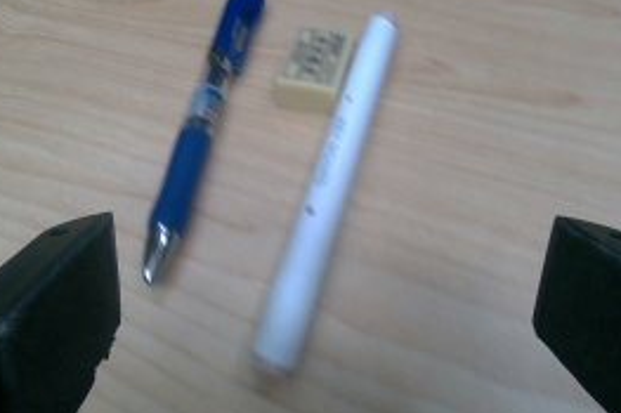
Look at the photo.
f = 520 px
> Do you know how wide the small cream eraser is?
2.1 centimeters
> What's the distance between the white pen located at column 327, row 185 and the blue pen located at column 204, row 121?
4.9 centimeters
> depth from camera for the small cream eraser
18.5 centimeters
